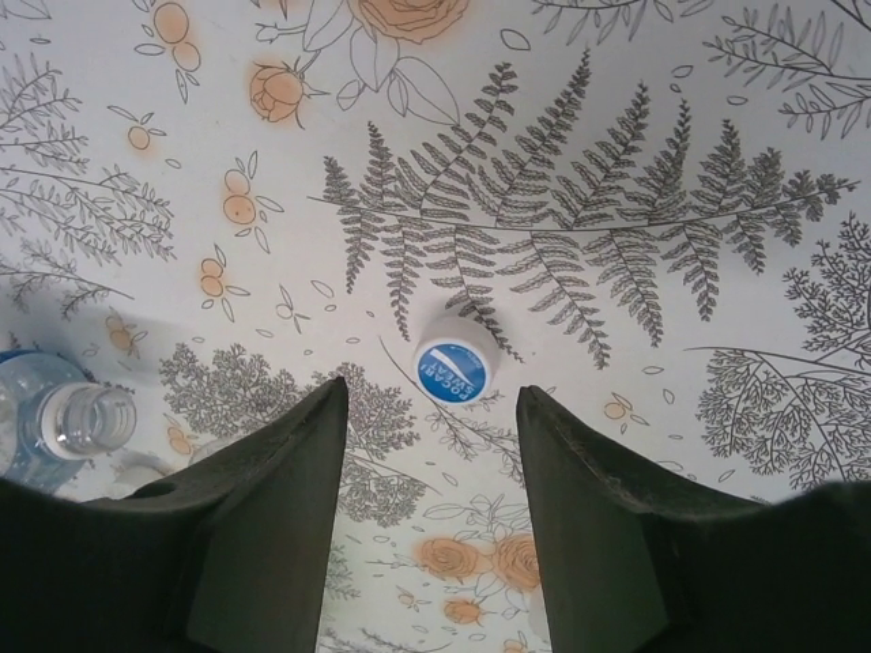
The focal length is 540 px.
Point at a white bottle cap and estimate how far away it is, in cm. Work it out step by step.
Pixel: (457, 353)
Opposite edges: (440, 400), (471, 322)
Span in pixels = √((471 − 440)² + (400 − 322)²) = 84 px
Actual span ≈ 3.1 cm
Distance = focal length × actual span / span in pixels = 540 × 3.1 / 84 = 19.9 cm
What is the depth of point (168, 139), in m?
0.188
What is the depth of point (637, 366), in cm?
18.8
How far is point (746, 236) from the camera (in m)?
0.160
